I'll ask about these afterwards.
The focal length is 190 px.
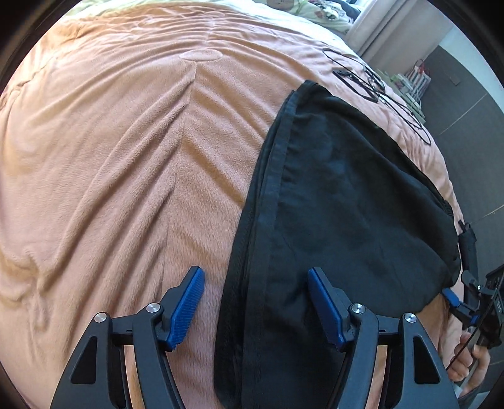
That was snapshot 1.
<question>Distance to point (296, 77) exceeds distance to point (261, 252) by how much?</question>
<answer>8.9 cm</answer>
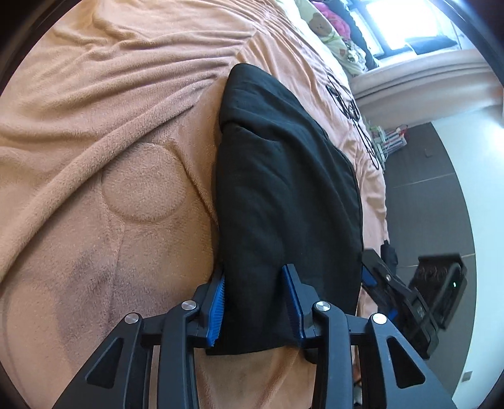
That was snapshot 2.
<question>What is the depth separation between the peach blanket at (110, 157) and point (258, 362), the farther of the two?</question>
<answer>4.3 cm</answer>
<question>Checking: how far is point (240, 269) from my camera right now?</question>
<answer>10.3 cm</answer>
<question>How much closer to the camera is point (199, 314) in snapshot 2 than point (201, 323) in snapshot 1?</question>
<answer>3.2 cm</answer>
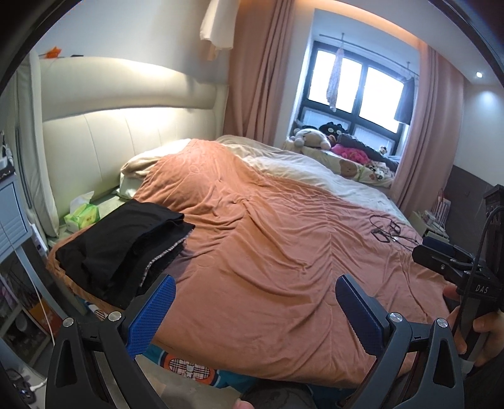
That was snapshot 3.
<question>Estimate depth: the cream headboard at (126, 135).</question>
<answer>71.7 cm</answer>
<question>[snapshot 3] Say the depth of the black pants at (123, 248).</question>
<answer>29.8 cm</answer>
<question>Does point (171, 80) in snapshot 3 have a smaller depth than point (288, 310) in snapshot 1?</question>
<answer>no</answer>
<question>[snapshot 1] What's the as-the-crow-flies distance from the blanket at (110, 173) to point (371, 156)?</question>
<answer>24.7 cm</answer>
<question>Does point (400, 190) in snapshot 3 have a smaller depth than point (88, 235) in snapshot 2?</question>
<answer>no</answer>
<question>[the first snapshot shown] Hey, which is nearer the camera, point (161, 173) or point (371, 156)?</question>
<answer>point (161, 173)</answer>
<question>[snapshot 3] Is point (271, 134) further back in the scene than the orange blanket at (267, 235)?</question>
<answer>yes</answer>
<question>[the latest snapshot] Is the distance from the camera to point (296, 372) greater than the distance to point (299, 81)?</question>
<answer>no</answer>
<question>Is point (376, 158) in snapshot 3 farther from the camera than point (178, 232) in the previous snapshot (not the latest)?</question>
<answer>yes</answer>
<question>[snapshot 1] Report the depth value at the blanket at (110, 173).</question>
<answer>10.8 cm</answer>
